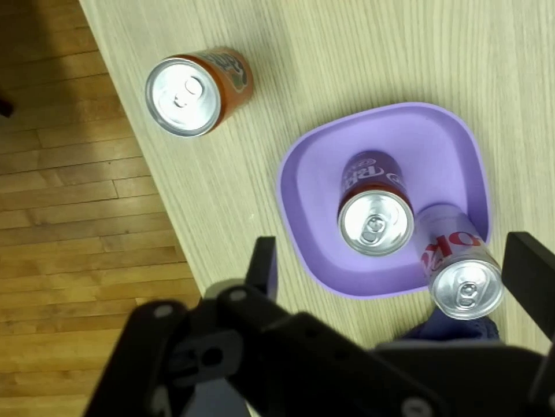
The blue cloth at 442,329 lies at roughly 44.2 cm from the camera.
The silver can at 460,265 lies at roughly 31.7 cm from the camera.
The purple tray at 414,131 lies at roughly 38.2 cm from the camera.
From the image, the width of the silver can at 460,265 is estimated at 5.0 cm.
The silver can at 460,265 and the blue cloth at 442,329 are 15.3 cm apart.
